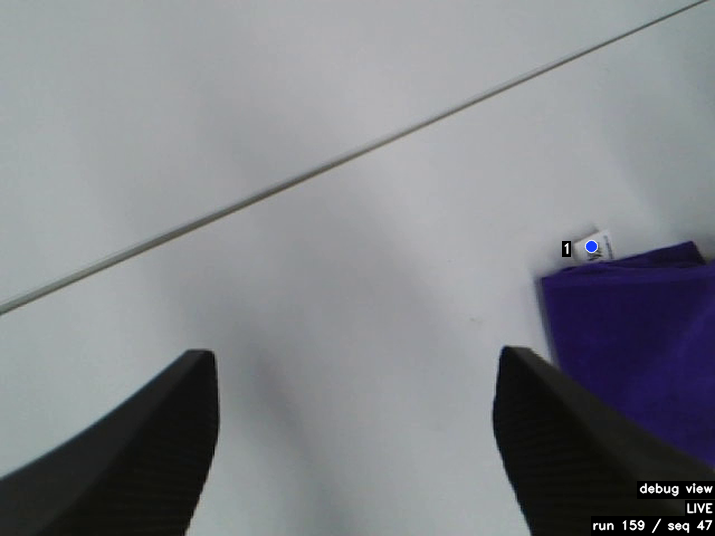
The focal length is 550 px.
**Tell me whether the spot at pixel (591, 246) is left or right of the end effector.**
right

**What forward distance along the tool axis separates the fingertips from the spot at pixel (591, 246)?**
23 cm

